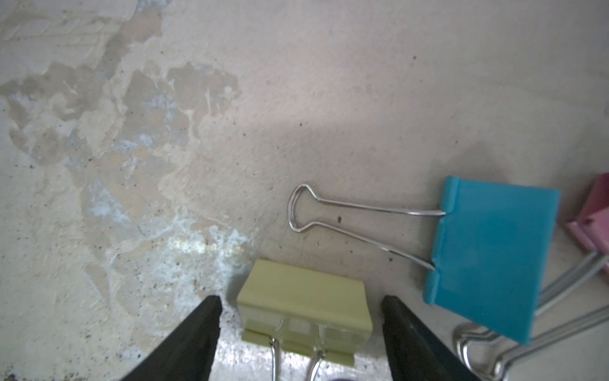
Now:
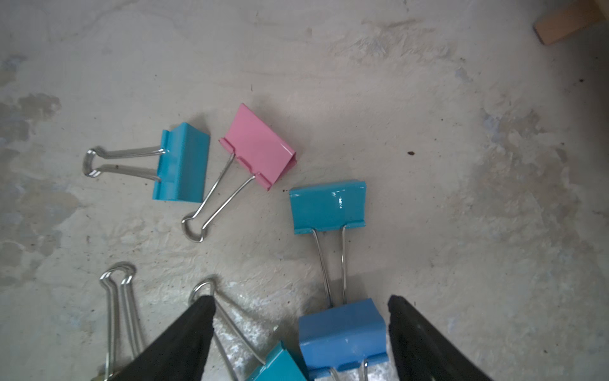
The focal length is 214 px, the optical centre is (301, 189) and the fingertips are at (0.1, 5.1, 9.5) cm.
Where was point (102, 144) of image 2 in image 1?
[315, 176]
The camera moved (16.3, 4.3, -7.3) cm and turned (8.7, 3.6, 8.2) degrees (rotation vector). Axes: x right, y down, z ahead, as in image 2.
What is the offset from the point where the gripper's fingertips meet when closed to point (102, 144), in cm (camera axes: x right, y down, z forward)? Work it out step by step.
Same point in image 1: (315, 176)
Lens distortion: small
Without the rotation = (315, 176) rotated by (-8.7, -3.6, -8.2) degrees = (302, 208)
Shift in x = 302 - 102 = 200 px
Pixels from centre = 302 - 301 = 1 px
Depth = (focal length × move right - pixels from centre × move ahead) / shift = (214 × 16.3 - 1 × (-7.3)) / 200 = (3488.2 - (-7.3)) / 200 = 3495.5 / 200 = 17.5 cm
Right of the camera ≈ -16.3 cm
Down from the camera ≈ -3.4 cm
Offset = (right, down, depth) - fingertips = (-16.3, -3.4, 17.5) - (0.1, 5.1, 9.5) = (-16.4, -8.5, 8.0) cm
Would the fingertips close on that exact spot? no
